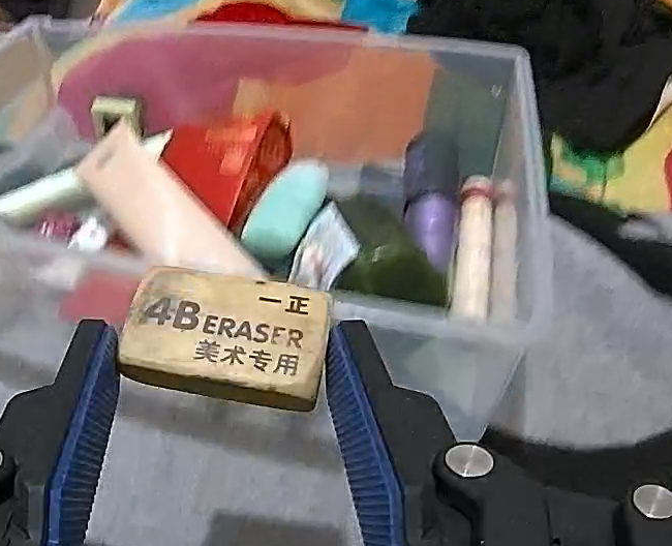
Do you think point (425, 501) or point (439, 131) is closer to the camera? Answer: point (425, 501)
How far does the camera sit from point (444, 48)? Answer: 26.9 cm
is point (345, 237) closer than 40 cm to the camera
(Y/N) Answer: Y
